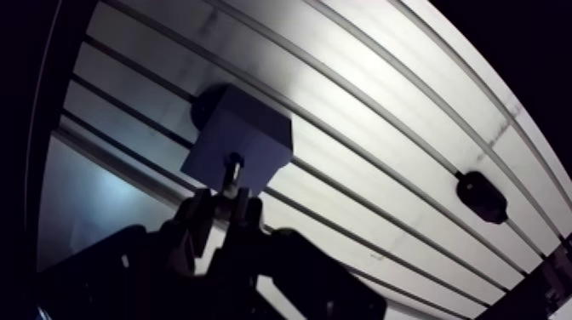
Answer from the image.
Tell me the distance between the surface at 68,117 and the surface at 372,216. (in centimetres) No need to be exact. Approx. 40 cm.
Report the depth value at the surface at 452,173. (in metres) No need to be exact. Approx. 0.37 m.
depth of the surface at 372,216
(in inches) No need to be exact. Approx. 16 in.
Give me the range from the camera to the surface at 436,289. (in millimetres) Approx. 478 mm.
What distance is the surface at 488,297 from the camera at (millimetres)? Approx. 501 mm.
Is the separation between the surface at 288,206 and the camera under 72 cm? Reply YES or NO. YES.
